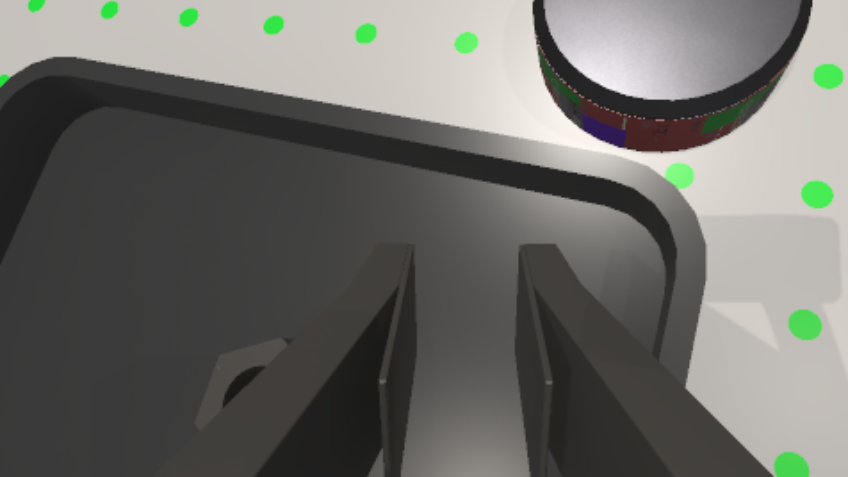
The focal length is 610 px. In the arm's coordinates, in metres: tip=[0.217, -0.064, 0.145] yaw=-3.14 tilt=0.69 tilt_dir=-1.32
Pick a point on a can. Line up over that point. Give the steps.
Can: at (668, 16)
Where the gripper would land if lowered vertically: (521, 342)
Offset right in the image ~ 0.050 m
Offset up in the image ~ 0.096 m
Image right, in the arm's axes = (cos(yaw), sin(yaw)) = (cos(-3.14), sin(-3.14)) = (-1.000, -0.002)
Image up, in the arm's axes = (-sin(yaw), cos(yaw)) = (0.002, -1.000)
Move = offset right * image right + offset up * image up = 0.050 * (-1.000, -0.002) + 0.096 * (0.002, -1.000) = (-0.050, -0.096) m
Goal = tip + move = (0.217, -0.064) + (-0.050, -0.096) = (0.167, -0.160) m
Distance to move = sqrt((-0.050)**2 + (-0.096)**2) = 0.108 m
Lined up before the move (within 0.02 m)? 0.108 >= 0.02, so no
